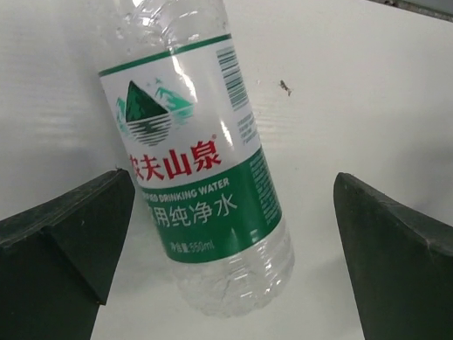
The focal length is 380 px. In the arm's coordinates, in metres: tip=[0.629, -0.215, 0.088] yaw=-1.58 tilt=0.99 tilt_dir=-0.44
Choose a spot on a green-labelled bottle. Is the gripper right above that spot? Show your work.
Green-labelled bottle: at (187, 149)
Spot straight below the gripper: (217, 175)
Error right in the picture ≈ -0.013 m
Error up in the picture ≈ 0.011 m
Picture right, in the arm's axes = (cos(yaw), sin(yaw)) = (cos(-1.58), sin(-1.58)) = (-0.009, -1.000)
Picture up, in the arm's axes = (-sin(yaw), cos(yaw)) = (1.000, -0.009)
Move = error right · picture right + error up · picture up = -0.013 · (-0.009, -1.000) + 0.011 · (1.000, -0.009) = (0.011, 0.013) m
New position = tip + move = (0.629, -0.215) + (0.011, 0.013) = (0.640, -0.202) m
Distance to move = √(0.011² + 0.013²) = 0.017 m
Lined up (within 0.02 m)? 0.017 < 0.02, so yes
